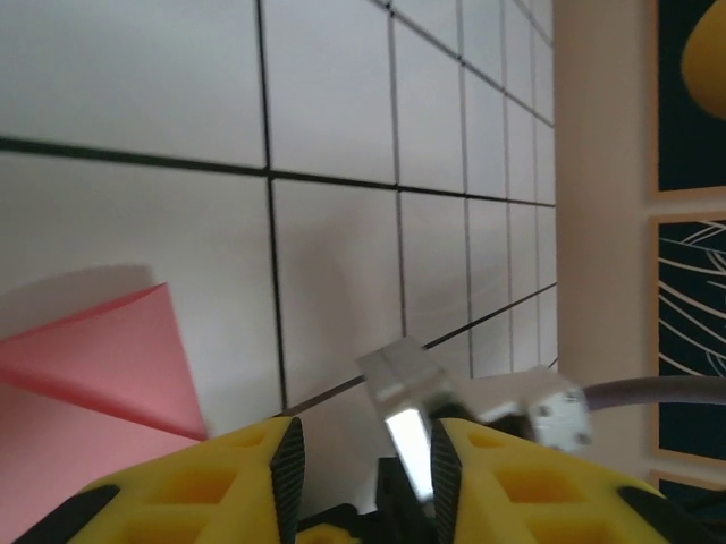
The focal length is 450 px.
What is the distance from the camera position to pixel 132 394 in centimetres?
13.5

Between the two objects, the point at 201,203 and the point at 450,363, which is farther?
the point at 450,363

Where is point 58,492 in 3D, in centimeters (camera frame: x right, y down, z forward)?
(-8.1, 5.9, 12.0)

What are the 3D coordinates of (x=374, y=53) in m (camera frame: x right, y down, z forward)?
(0.008, -0.119, 0.240)

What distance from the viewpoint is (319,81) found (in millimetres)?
204

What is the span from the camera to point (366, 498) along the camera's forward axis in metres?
0.24

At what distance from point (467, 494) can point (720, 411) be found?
0.67m

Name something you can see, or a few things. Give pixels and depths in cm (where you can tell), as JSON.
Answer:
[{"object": "grey cable", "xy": [659, 391]}, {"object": "paper sheet", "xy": [101, 364], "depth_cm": 12.8}, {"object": "pale metal block", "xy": [399, 380], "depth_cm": 13.7}]

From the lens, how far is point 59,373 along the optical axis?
12.0 centimetres

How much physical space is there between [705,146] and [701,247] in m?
0.12

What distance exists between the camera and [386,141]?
0.25 m

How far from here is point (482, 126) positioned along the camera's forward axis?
367mm

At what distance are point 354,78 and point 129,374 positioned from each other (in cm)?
17.2

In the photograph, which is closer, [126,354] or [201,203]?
[126,354]

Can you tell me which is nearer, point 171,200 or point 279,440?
point 279,440

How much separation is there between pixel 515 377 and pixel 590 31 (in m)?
0.63

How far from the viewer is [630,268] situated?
0.59m

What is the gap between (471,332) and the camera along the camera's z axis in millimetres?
350
